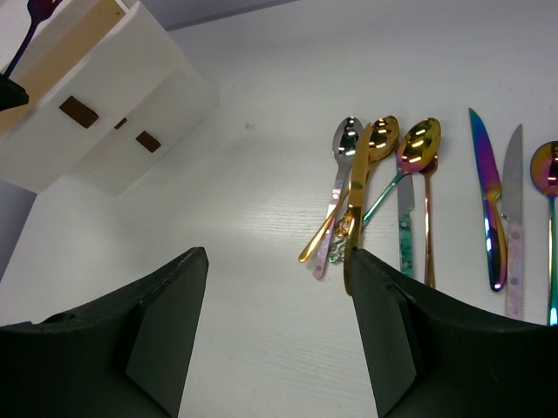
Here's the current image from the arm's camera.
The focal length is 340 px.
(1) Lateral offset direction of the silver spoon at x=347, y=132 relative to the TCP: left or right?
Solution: right
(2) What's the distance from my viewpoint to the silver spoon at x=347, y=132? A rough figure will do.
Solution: 0.44 meters
